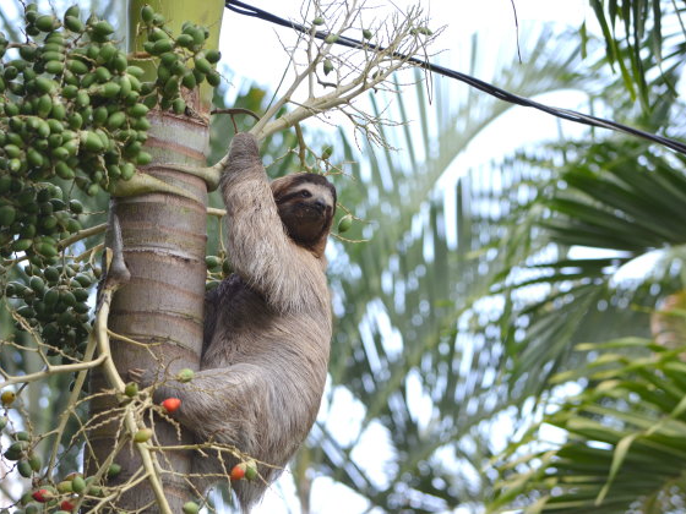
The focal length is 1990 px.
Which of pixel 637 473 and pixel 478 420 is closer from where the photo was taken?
pixel 637 473

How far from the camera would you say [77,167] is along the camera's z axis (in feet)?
22.4

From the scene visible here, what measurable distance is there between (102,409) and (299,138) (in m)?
2.48

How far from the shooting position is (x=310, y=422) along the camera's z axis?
9.59 metres

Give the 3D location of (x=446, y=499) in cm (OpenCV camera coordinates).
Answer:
(136, 320, 2626)

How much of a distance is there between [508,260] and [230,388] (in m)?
6.45

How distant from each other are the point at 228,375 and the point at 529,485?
3.84 m

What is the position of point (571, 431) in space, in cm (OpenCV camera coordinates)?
(134, 102, 1171)

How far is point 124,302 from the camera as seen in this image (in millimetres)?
7114

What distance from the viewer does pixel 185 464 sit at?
23.0 feet

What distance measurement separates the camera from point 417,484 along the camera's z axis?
26.2 metres

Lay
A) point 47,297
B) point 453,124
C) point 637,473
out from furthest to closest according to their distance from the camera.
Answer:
point 453,124 > point 637,473 > point 47,297

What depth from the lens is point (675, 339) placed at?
23452 mm

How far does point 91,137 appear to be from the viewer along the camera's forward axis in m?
6.48

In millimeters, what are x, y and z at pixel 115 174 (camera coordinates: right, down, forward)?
(-789, -287, 6923)

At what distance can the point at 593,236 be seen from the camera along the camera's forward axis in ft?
46.8

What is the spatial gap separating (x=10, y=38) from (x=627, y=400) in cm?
615

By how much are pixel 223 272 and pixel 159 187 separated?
2.17 meters

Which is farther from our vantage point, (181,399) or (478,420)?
(478,420)

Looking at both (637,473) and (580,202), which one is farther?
(580,202)

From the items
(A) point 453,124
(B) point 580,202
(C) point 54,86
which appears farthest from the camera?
(A) point 453,124

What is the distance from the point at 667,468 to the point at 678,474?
0.09m

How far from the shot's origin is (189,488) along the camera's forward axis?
22.8ft
